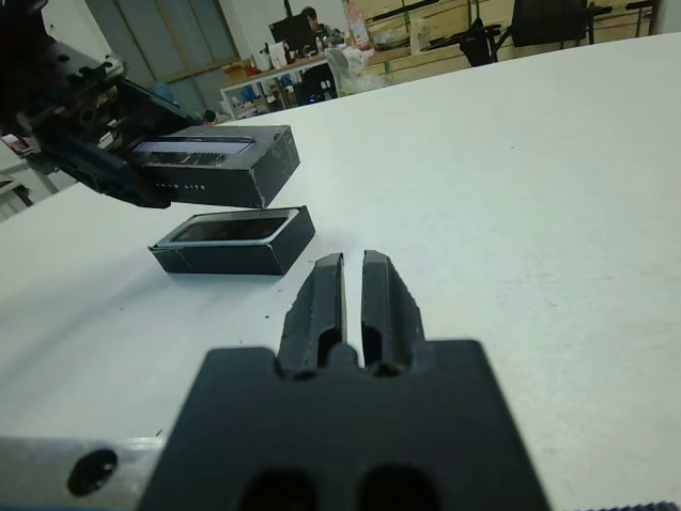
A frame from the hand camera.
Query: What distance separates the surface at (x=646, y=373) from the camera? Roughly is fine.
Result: That's 91 mm.
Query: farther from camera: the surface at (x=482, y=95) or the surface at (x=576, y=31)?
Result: I think the surface at (x=576, y=31).
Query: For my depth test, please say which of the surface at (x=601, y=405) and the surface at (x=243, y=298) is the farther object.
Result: The surface at (x=243, y=298) sits farther back.
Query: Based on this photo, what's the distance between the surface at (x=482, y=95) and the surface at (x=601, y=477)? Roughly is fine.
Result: About 437 mm apart.
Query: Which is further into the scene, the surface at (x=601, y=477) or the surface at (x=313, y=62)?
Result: The surface at (x=313, y=62) is the farther one.
